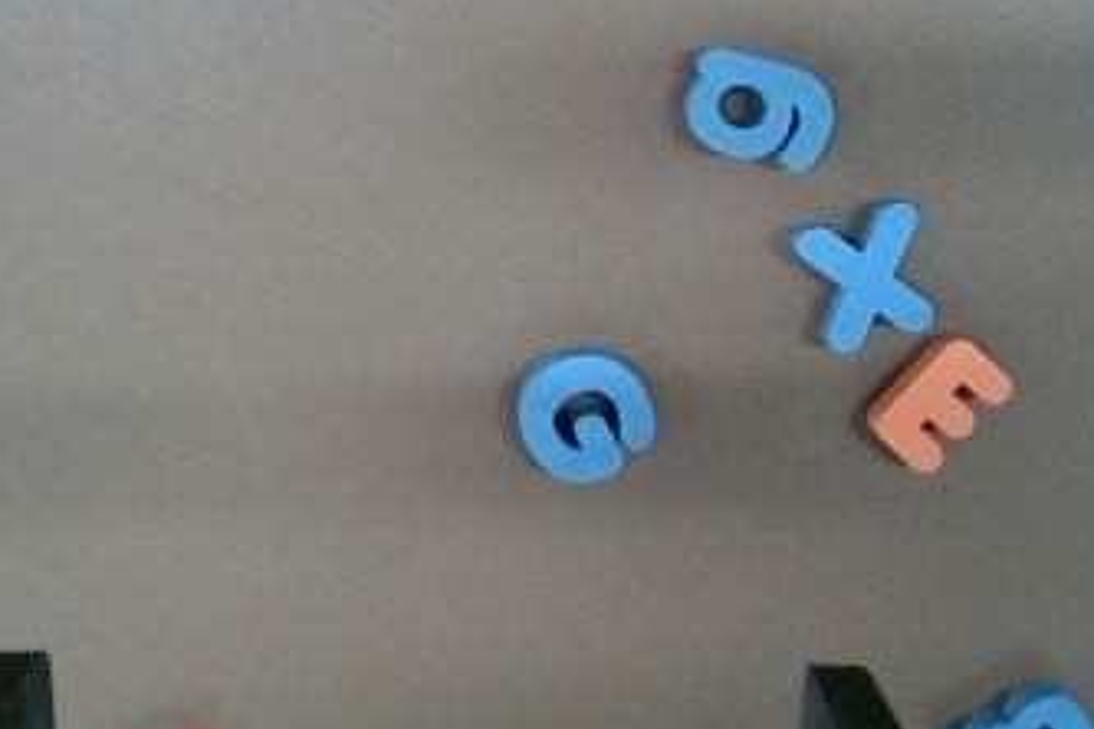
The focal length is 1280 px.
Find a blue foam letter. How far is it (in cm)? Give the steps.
Position in the image: (796, 123)
Endpoints: (688, 91), (830, 130)
Apparent size = √((830 - 688)² + (130 - 91)²) = 147 px
Actual size ≈ 3.4 cm
Distance = focal length · actual size / apparent size = 1280 · 3.4 / 147 = 29.6 cm
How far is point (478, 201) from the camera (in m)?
0.308
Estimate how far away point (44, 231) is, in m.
0.310
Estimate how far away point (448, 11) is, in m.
0.300
